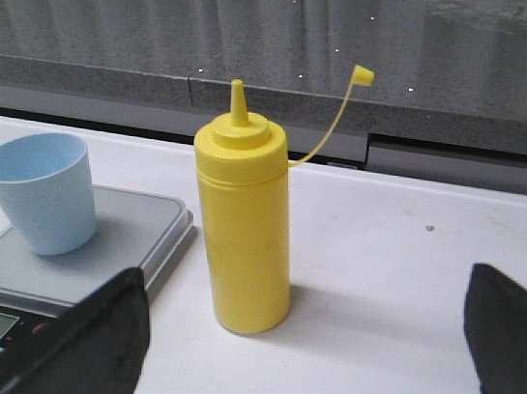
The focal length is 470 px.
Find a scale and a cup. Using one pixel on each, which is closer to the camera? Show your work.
Scale: pixel (145, 230), depth ≈ 43.0 cm
Cup: pixel (45, 182), depth ≈ 35.3 cm
Compare the depths: 35.3 < 43.0
Closer to the camera: cup
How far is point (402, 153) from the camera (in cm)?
57.3
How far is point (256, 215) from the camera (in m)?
0.308
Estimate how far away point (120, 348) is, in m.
0.098
